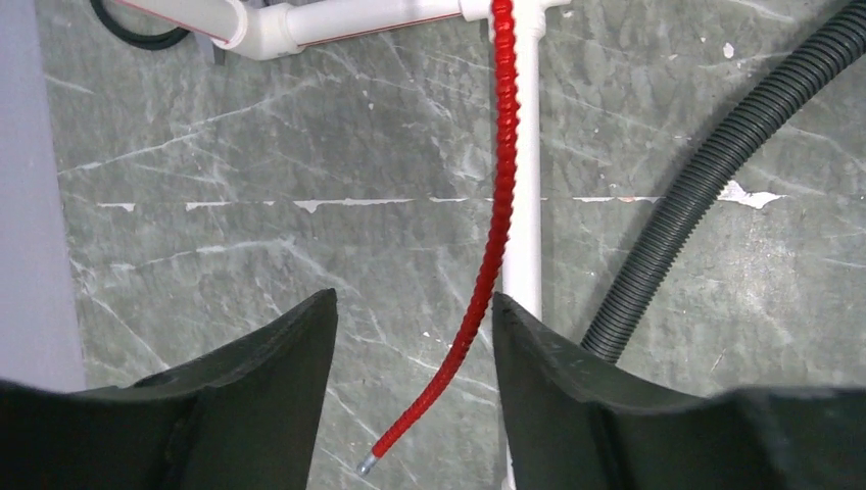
the black hose at 831,50 side relative to gripper (left/right) = right
the white pipe at 326,20 side relative to gripper (left/right) = left
distance camera to the black hose at 831,50 (centimetres) = 22
